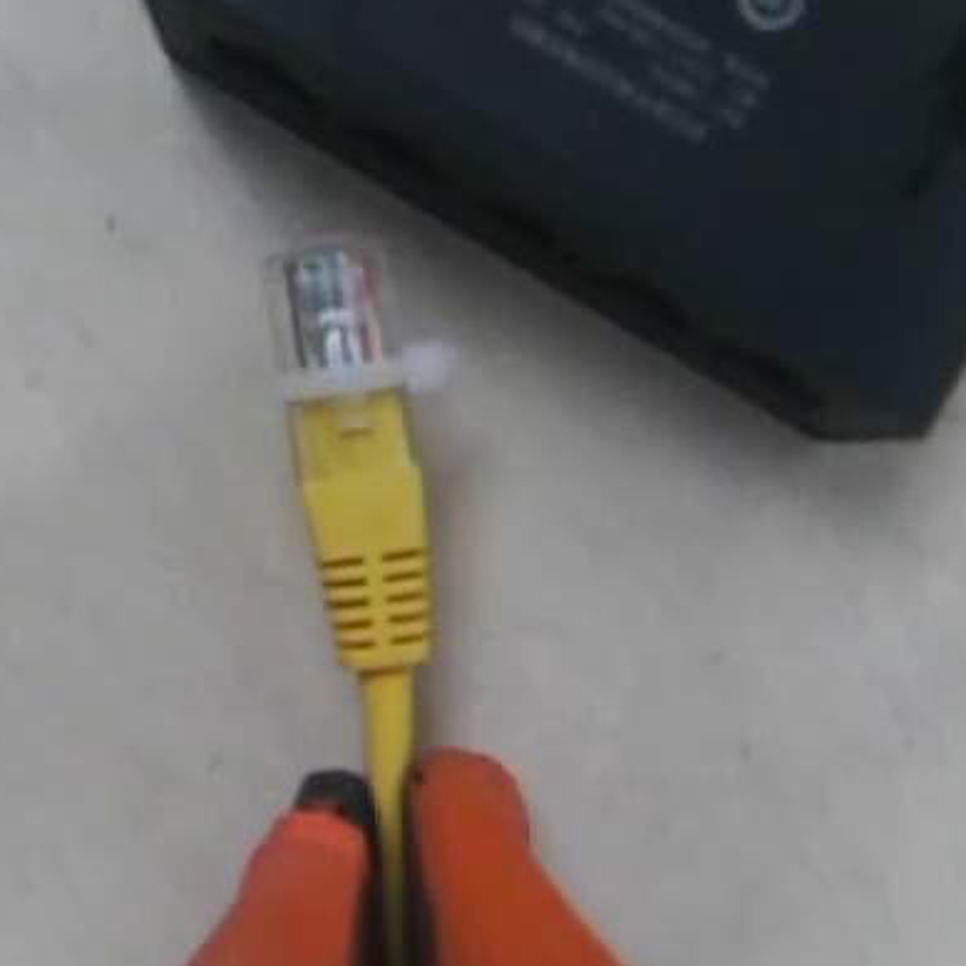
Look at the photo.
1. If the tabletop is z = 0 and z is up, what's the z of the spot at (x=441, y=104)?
0.9in.
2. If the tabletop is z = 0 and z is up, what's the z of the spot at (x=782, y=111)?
1.0in.
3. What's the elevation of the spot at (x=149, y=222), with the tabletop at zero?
0.0in.
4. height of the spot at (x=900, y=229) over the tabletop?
1.0in.
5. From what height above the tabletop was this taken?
5.2in.
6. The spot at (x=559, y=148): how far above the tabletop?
1.0in.
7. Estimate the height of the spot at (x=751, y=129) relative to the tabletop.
1.0in.
